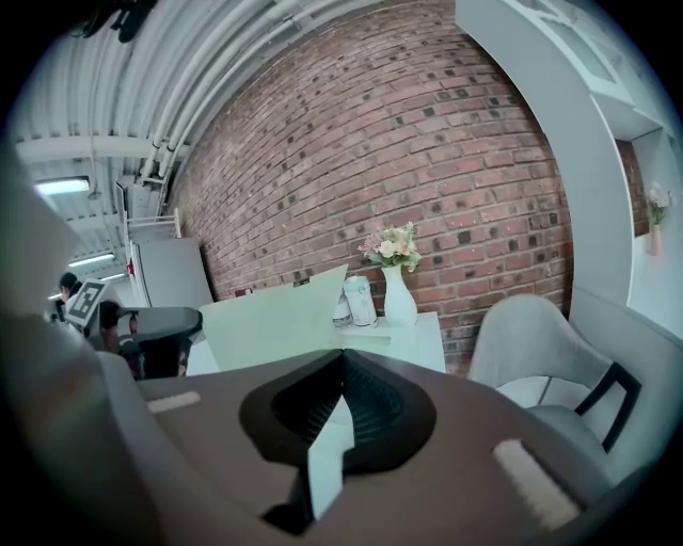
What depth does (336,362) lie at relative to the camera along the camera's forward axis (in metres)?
0.096

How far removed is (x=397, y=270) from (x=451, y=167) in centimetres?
38.9

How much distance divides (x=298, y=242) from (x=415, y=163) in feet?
1.863

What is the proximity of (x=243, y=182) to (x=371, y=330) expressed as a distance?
1024 millimetres

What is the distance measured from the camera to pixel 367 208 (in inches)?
22.12

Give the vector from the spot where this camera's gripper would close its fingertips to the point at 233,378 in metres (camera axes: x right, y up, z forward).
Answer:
(-0.043, 0.004, -0.051)

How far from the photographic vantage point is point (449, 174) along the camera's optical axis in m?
0.425

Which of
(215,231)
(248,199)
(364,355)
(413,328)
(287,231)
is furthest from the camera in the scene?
(215,231)

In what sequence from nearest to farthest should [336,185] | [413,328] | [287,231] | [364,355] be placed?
[364,355] → [413,328] → [336,185] → [287,231]

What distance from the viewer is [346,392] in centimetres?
9.6

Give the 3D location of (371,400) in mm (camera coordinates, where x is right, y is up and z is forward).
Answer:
(14, -70, 71)

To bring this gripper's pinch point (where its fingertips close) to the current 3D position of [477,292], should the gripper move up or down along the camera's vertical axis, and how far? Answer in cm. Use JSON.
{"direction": "down", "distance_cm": 2.9}

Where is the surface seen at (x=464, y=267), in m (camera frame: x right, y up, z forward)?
(0.401, 0.006, 0.467)

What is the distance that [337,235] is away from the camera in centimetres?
63.0

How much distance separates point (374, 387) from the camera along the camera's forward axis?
0.232 ft

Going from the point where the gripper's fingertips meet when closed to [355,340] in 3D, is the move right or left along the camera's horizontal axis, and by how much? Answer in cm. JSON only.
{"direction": "right", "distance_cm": 3.8}

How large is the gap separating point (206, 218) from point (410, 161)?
1.479 m

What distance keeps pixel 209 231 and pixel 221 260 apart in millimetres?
284

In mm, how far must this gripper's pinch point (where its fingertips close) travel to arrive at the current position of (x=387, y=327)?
421

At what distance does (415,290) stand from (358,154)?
21.63 inches

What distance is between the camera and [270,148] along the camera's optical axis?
67.3cm

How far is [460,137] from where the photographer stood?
0.375 m

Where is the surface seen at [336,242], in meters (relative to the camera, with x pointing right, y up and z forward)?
(-0.033, 0.106, 0.639)

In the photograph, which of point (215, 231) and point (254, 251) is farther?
point (215, 231)

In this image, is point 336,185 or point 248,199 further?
point 248,199

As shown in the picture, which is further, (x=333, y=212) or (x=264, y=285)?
(x=264, y=285)

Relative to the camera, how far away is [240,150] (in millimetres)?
763
